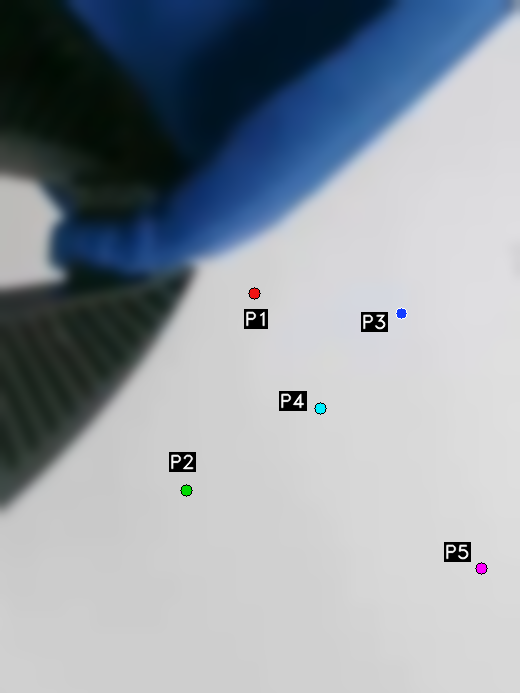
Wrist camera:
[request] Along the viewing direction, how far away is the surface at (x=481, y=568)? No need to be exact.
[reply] That's 15 inches.
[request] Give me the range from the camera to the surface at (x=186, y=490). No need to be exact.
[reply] The surface at (x=186, y=490) sits about 18 inches away.
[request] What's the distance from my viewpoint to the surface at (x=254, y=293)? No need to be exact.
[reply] 17 inches or so.
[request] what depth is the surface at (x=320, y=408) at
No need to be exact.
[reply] The surface at (x=320, y=408) sits about 16 inches away.
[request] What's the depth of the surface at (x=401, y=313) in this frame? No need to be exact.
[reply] The depth is 15 inches.
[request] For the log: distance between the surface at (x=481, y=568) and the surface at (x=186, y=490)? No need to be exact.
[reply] 6 inches or so.
